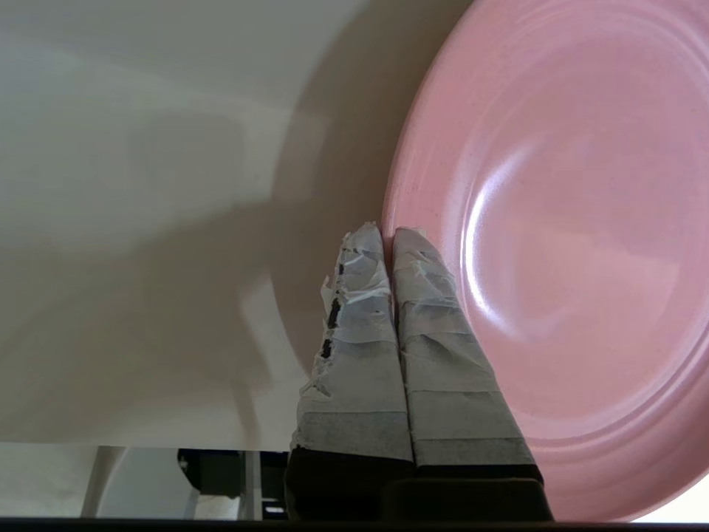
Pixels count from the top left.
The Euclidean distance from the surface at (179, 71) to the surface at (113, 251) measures 5.4 cm.
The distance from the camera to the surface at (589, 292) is 20.7 cm.
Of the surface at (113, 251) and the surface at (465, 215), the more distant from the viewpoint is the surface at (465, 215).
